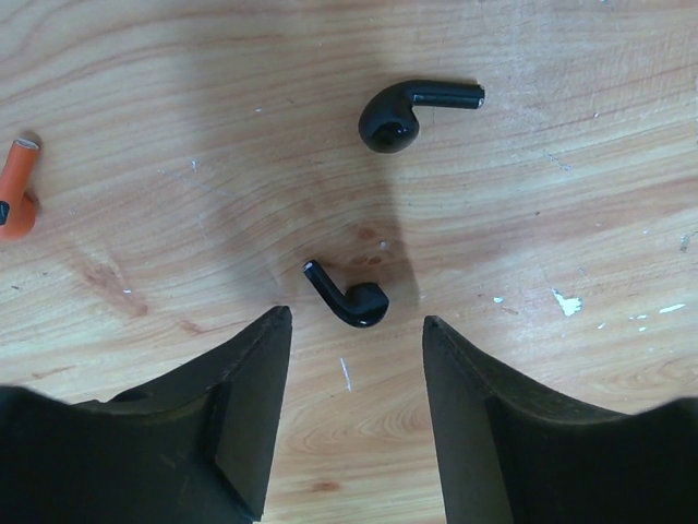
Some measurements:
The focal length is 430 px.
- Does the TCP fall short of the black earbud at (388,126) after 3 centimeters along its heading?
A: Yes B: No
- B
- How far sideways must you move the gripper to be aligned with the black earbud at (388,126), in cm? Round it.
- 1 centimeter to the right
